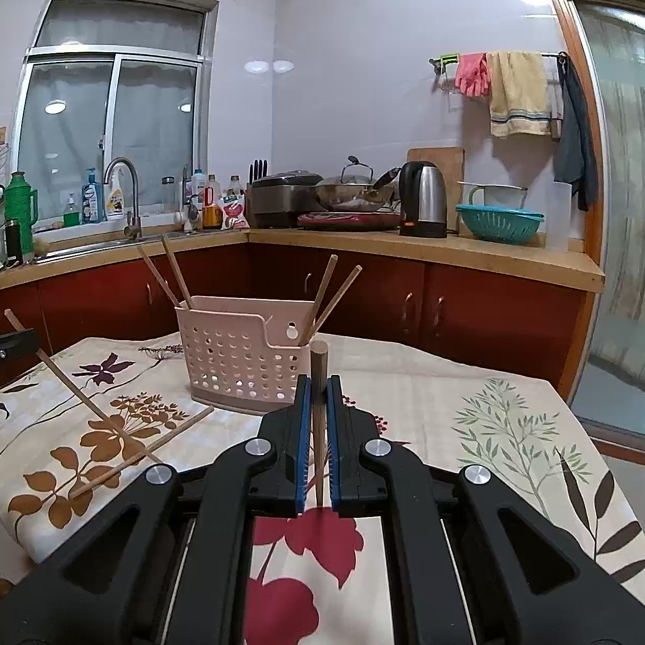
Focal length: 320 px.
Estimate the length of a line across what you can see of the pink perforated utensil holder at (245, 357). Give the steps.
True size ≈ 15.9 cm
Opposite edges: (239, 412), (244, 298)
Size in the image = √((244 − 239)² + (412 − 298)²) = 114 px
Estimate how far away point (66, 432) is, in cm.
31.7
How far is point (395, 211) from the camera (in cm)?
116.2
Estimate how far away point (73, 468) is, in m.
0.26
